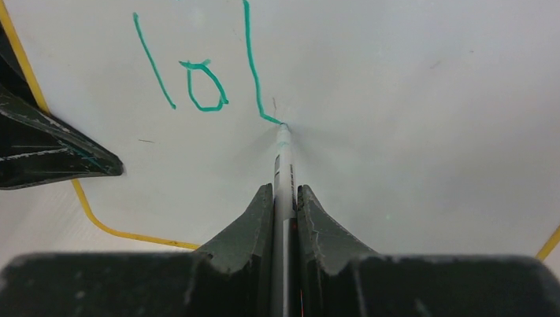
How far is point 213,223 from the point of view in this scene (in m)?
0.28

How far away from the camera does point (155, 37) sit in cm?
18.7

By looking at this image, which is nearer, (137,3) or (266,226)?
(266,226)

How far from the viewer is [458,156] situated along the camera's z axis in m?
0.21

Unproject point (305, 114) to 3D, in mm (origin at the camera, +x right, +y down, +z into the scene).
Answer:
(16, -27, 205)

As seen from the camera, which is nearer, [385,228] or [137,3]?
[137,3]

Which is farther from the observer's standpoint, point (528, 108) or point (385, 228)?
point (385, 228)

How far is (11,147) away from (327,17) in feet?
0.70

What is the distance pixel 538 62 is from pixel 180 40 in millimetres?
185

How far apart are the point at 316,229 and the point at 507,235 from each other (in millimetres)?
224

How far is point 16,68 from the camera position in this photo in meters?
0.23

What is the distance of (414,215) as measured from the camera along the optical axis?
24.7 cm

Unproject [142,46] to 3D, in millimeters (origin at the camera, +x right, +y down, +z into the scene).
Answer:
(-77, -63, 192)

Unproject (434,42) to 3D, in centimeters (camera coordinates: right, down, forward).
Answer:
(7.7, -5.8, 16.6)

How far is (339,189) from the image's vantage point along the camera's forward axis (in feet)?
0.79

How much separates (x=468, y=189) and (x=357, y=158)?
0.08 m

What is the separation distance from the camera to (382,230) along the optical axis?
0.862 ft

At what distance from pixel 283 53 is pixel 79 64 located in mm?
125

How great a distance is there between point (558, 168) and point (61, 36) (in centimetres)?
30.4

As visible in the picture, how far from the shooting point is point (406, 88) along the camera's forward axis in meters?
0.18

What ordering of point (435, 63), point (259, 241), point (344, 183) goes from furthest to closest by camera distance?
point (344, 183) > point (435, 63) > point (259, 241)

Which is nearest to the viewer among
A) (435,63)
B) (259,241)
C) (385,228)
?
(259,241)

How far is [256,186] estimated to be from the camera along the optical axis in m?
0.25
